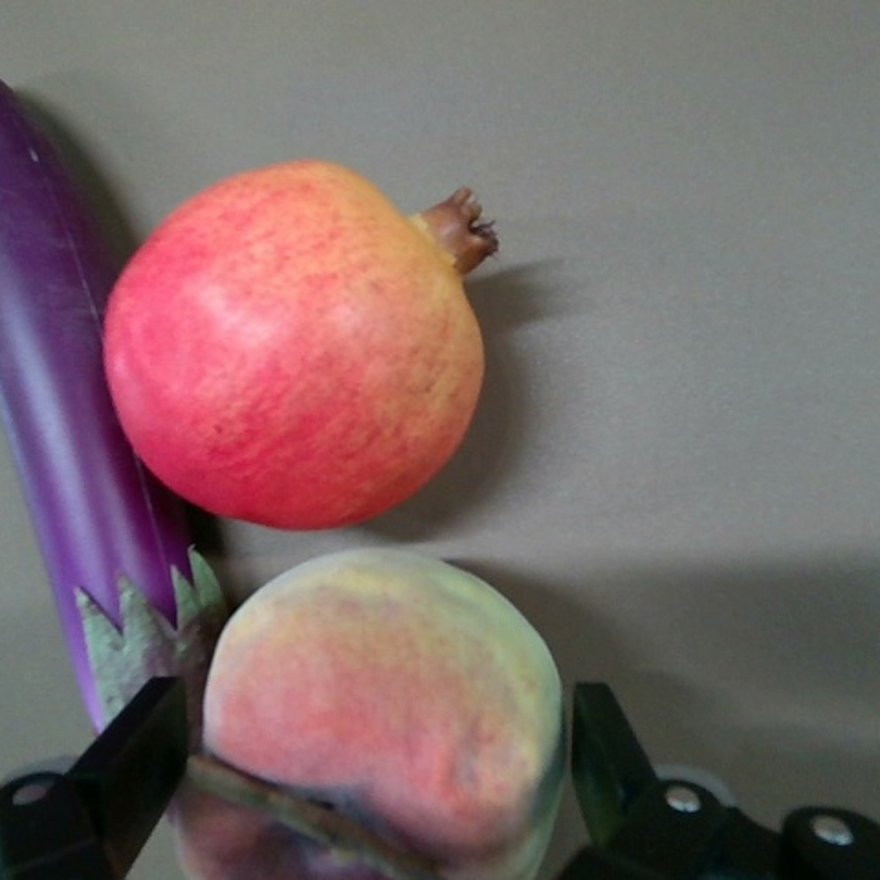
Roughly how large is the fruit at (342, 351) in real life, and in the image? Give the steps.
True size ≈ 7.7 cm
Endpoints: (109, 306), (480, 379)
Size in pixels = √((480 - 109)² + (379 - 306)²) = 378 px
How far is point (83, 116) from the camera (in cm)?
22.8
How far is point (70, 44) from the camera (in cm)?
23.1
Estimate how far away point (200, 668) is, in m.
0.17
